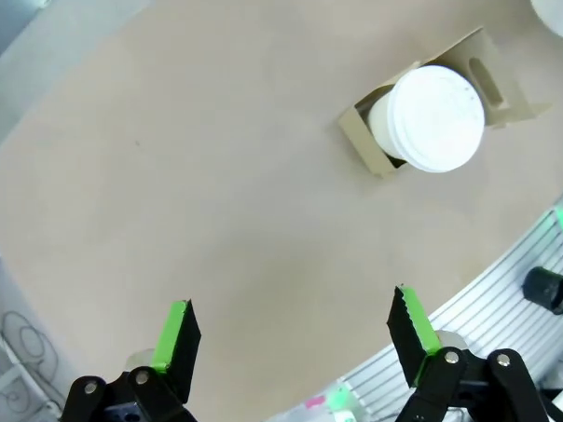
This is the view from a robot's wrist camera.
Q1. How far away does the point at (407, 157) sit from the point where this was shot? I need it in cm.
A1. 26.7 centimetres

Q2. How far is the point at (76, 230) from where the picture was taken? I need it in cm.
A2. 42.7 centimetres

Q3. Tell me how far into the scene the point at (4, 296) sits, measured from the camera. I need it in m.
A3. 1.329 metres

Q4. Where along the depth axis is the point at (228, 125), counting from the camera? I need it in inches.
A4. 16.5 inches

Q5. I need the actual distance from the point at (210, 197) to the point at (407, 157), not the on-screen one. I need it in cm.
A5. 25.5 centimetres

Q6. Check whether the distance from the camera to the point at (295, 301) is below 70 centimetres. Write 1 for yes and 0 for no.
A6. 1

